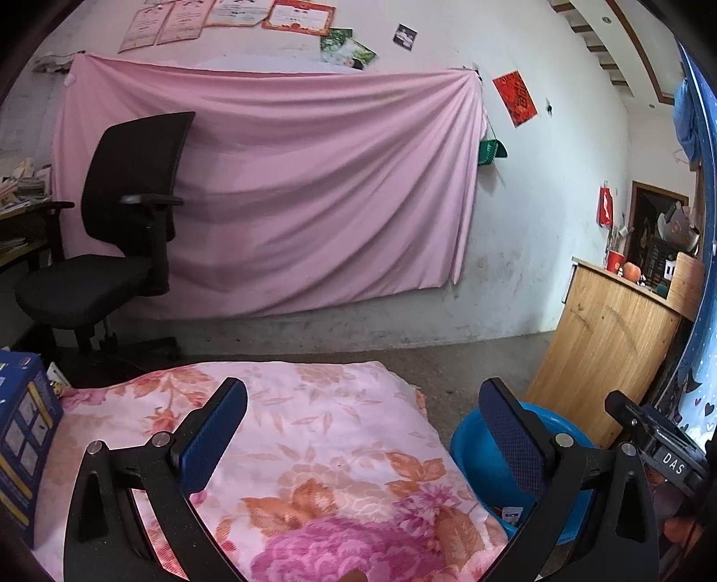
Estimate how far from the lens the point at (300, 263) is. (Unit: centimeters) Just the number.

102.5

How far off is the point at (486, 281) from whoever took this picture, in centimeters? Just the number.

150.0

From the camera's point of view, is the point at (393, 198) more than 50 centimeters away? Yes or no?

yes

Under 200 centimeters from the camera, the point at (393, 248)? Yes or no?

yes

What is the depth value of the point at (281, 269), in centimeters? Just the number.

101.0

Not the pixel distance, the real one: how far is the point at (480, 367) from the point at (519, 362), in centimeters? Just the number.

35.1

